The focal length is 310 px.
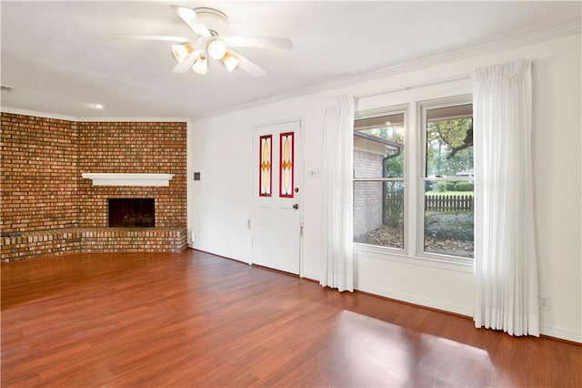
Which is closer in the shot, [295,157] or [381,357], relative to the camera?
[381,357]

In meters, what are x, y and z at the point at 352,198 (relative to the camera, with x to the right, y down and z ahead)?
(0.73, 0.05, 3.68)

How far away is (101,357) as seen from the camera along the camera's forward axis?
2229 millimetres

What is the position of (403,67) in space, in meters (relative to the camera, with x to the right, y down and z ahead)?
(1.20, -1.35, 3.30)

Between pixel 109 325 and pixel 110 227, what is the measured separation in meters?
3.86

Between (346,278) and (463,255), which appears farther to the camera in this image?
(346,278)

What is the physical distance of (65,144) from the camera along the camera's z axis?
571 cm

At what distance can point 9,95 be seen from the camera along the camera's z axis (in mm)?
4391

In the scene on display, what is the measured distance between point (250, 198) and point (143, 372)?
311cm

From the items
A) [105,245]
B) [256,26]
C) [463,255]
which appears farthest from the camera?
[105,245]

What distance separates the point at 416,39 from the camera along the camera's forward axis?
2723mm

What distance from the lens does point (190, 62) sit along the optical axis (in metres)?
2.62

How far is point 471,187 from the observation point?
3033 mm

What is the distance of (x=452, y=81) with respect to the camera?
3064mm

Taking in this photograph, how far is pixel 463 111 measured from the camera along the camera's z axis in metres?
3.11

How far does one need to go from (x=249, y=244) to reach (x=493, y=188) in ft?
11.3

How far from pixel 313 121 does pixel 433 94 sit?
1.50m

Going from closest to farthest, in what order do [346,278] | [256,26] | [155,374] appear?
1. [155,374]
2. [256,26]
3. [346,278]

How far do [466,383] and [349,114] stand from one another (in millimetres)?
2761

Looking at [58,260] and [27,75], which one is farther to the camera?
[58,260]

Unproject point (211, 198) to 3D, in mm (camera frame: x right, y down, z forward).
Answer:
(-1451, 75, 5633)

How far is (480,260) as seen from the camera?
281 cm

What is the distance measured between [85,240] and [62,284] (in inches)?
79.2
